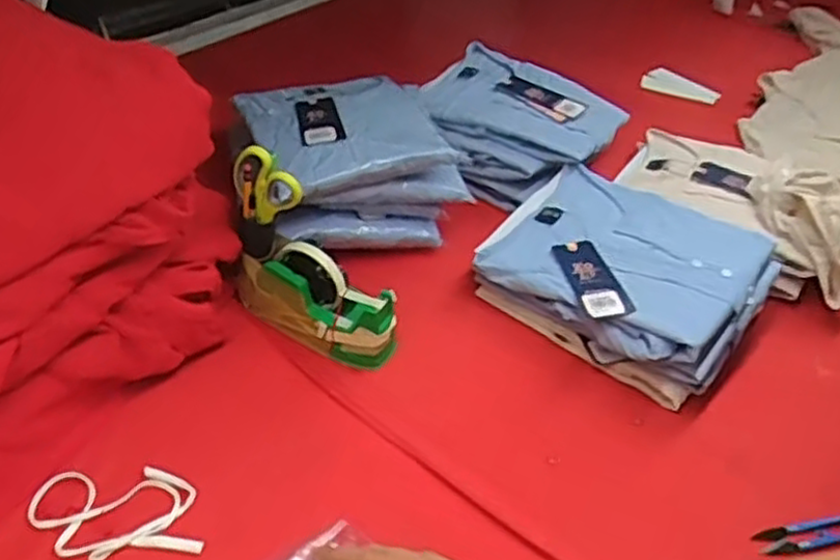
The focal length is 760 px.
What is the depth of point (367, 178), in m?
0.88
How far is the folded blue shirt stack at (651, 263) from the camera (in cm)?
85.3
